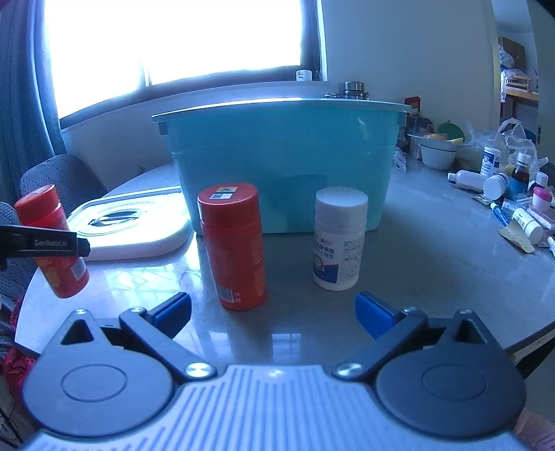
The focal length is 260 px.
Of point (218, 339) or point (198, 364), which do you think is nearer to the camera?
point (198, 364)

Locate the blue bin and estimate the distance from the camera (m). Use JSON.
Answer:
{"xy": [281, 163], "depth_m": 0.285}

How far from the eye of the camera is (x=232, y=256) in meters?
0.20

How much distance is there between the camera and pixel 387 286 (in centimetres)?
24.2

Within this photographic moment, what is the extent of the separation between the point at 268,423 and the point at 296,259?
0.26 metres

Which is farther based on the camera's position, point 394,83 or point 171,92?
point 171,92

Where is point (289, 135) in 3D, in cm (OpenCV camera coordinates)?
(1.5, -10.4, 26.5)

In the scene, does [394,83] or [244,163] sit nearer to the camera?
[244,163]

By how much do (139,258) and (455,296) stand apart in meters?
0.38

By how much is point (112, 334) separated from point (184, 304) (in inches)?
1.63

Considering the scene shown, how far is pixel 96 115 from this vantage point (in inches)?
34.55

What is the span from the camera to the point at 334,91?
774mm

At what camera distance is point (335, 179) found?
0.30 m

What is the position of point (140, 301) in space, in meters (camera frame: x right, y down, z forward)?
(-0.142, 0.073, 0.240)

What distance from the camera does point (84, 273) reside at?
19.9cm

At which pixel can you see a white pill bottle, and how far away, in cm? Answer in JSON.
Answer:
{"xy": [340, 239], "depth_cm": 21.4}

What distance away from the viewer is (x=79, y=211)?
17.60 inches

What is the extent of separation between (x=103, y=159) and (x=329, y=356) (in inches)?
44.09

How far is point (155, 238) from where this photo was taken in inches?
12.47
